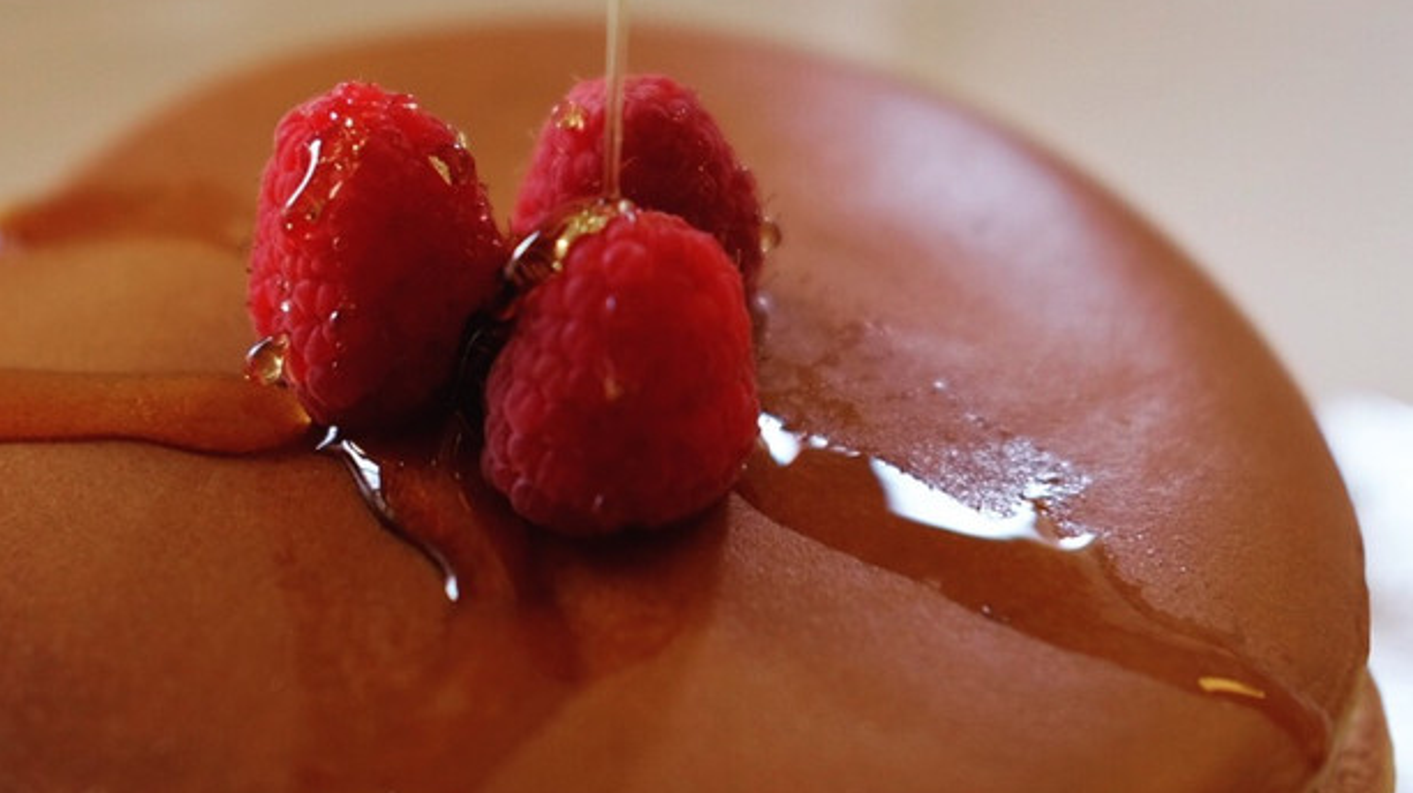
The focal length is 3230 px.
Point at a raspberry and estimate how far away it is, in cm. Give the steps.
Position in the image: (369, 254)
Opposite edges: (369, 84), (369, 425)
Span in the image = 425 - 84 = 341 px
True span: about 2.3 cm
Depth = focal length * true span / span in the image = 3230 * 2.3 / 341 = 21.8 cm
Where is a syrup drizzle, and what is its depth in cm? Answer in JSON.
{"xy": [44, 411], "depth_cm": 22.7}
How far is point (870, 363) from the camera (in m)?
0.233
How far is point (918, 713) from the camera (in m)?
0.206
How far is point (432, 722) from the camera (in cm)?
20.4
